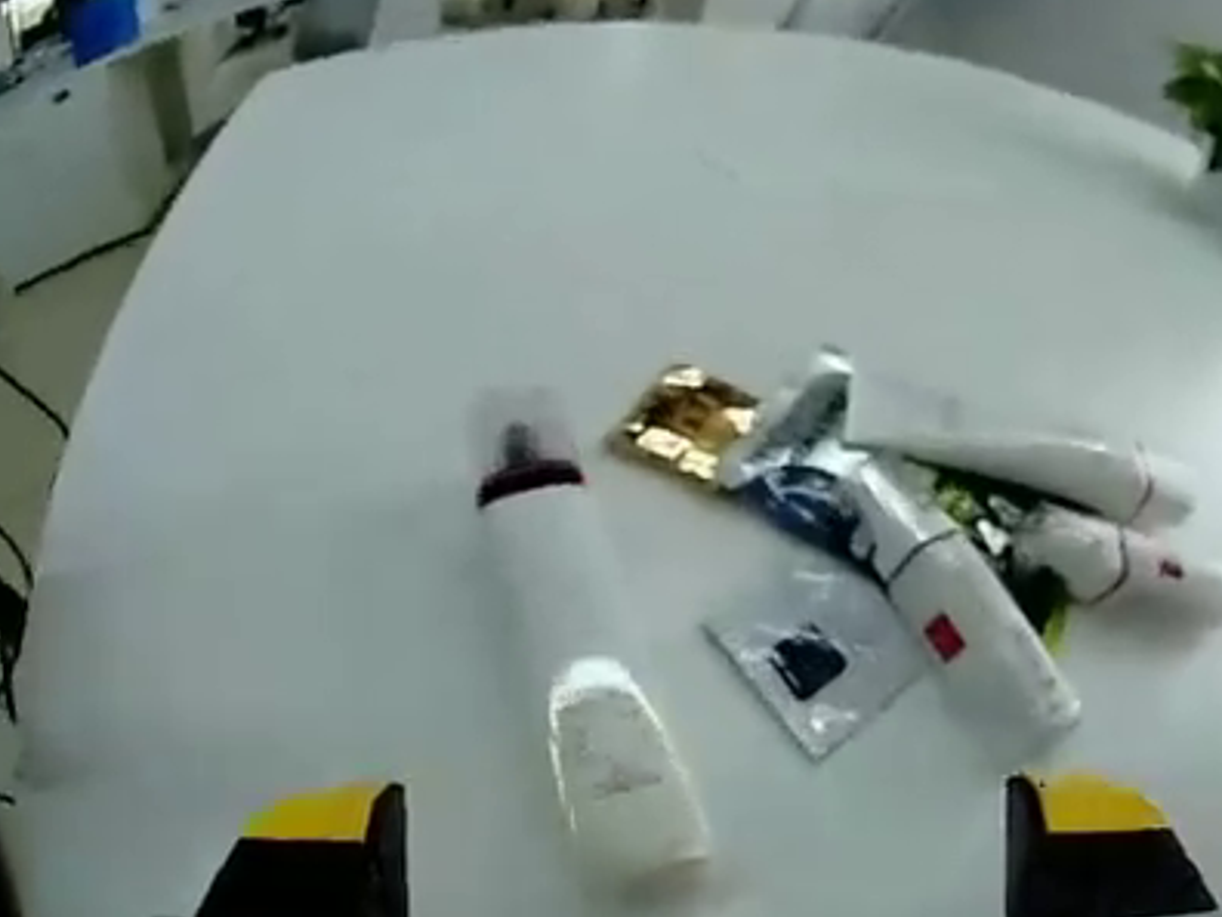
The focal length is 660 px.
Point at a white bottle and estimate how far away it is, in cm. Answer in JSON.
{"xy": [631, 801], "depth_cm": 14.9}
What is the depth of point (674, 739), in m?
0.198
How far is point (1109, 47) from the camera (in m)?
1.673
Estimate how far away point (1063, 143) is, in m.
0.719
